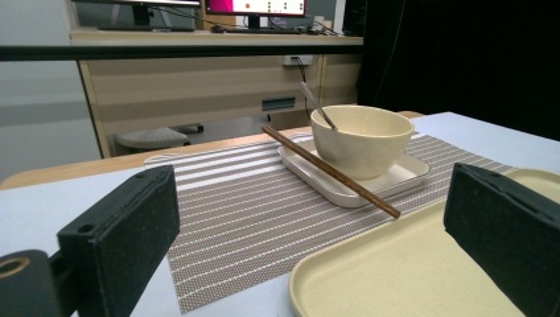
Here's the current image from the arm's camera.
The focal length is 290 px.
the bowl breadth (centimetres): 10.1
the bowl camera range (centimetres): 29.8
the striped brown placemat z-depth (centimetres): 26.7
